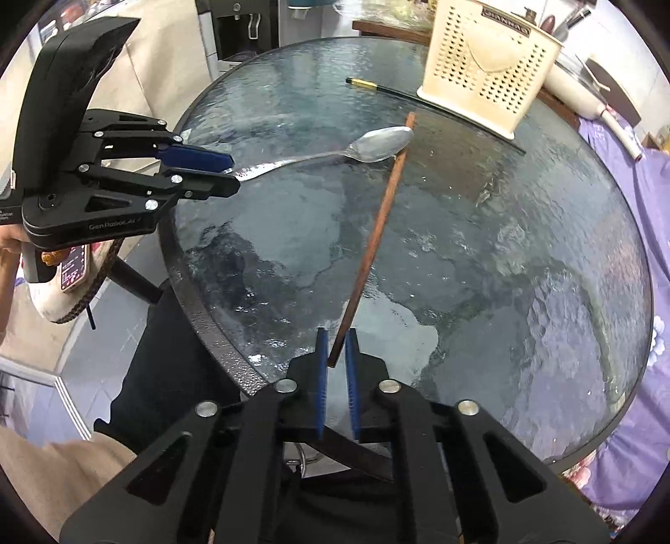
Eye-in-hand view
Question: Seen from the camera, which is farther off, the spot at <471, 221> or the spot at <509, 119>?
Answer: the spot at <509, 119>

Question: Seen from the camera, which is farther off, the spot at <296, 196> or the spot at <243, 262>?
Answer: the spot at <296, 196>

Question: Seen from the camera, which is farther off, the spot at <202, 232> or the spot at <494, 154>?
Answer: the spot at <494, 154>

